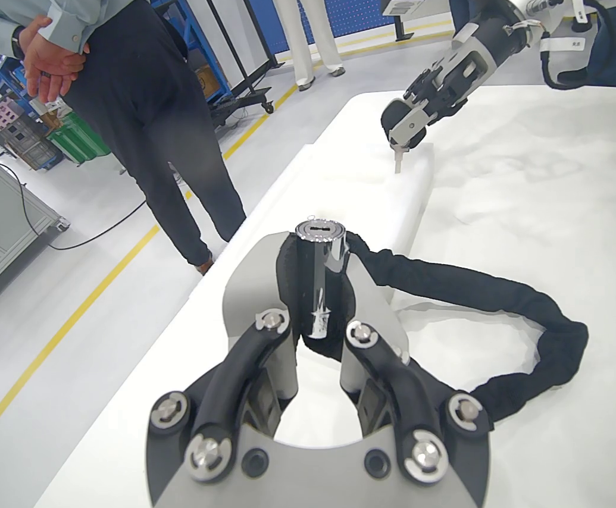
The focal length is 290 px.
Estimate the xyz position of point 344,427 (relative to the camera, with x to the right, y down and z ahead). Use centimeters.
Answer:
(3.1, 14.6, 23.1)

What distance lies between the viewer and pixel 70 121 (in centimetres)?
359.1

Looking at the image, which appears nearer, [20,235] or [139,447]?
[139,447]

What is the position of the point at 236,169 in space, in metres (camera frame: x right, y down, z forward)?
(-0.505, -0.599, 2.048)

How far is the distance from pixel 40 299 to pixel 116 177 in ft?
5.023

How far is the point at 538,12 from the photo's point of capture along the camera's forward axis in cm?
23.4

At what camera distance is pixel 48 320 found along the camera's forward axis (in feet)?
5.559

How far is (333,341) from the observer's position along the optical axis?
4.67 inches

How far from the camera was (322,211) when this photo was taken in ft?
1.215

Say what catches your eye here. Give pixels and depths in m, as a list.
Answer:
- silver lock cylinder [321, 294]: 0.114 m
- key [397, 163]: 0.361 m

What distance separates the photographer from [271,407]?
86mm

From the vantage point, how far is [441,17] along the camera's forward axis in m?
2.520

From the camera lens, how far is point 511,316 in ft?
0.795

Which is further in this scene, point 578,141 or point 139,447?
point 578,141

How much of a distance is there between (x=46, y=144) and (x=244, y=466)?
6.078 metres

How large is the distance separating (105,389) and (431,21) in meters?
3.682

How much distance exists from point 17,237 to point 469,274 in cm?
324.3

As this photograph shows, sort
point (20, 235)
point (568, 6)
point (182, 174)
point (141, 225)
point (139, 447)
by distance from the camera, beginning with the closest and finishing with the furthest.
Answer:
point (568, 6) → point (139, 447) → point (182, 174) → point (141, 225) → point (20, 235)
